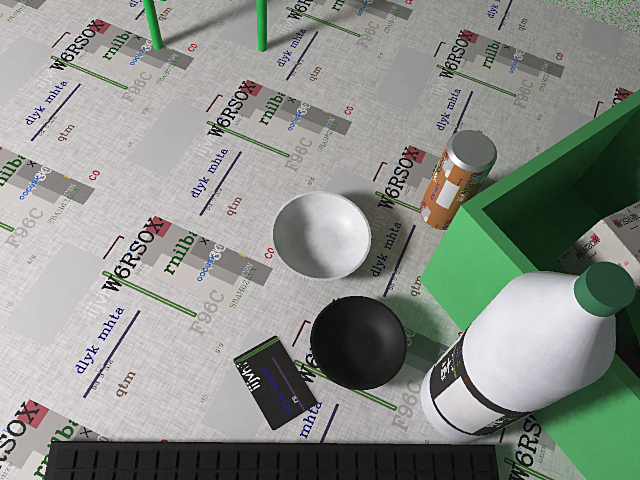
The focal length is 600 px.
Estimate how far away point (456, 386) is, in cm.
51.6
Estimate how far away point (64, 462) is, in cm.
55.9
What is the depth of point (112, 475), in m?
0.557
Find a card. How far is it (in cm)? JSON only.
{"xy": [275, 382], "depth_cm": 62.4}
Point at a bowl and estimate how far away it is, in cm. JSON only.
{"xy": [358, 343], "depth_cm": 64.7}
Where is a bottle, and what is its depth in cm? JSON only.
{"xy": [527, 350], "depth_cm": 40.1}
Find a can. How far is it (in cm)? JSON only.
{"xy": [457, 176], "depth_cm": 62.2}
